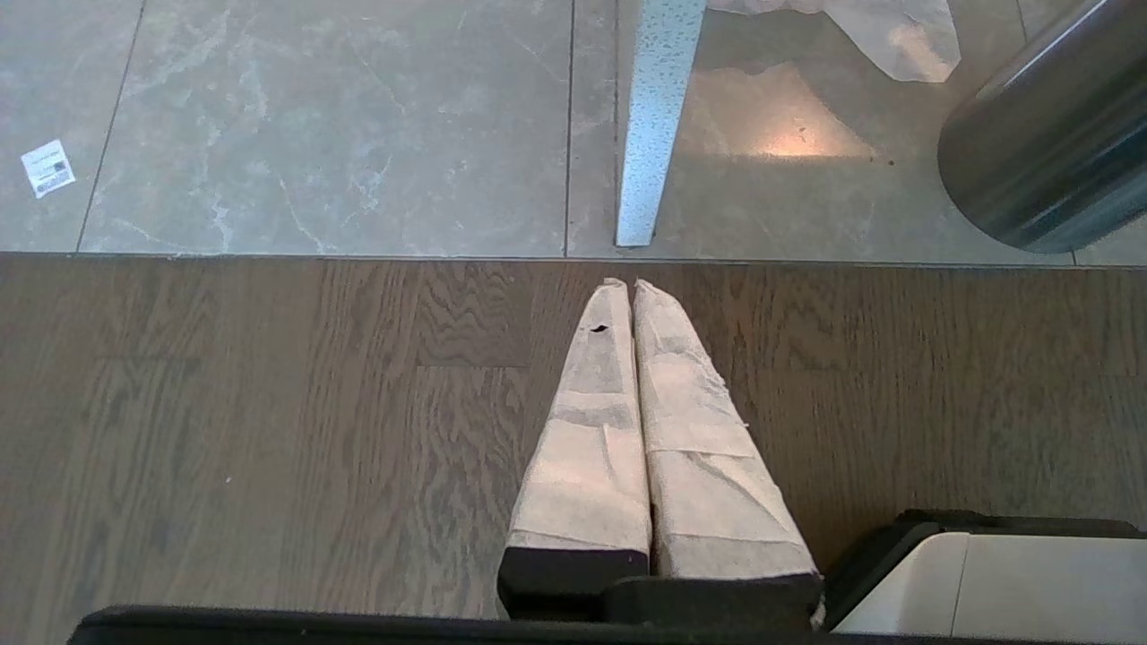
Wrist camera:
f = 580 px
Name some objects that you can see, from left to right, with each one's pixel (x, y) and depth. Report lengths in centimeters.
white paper label: [47, 167]; 76.9 cm
white and black device: [968, 575]; 38.5 cm
dark metal cylinder: [1049, 155]; 59.4 cm

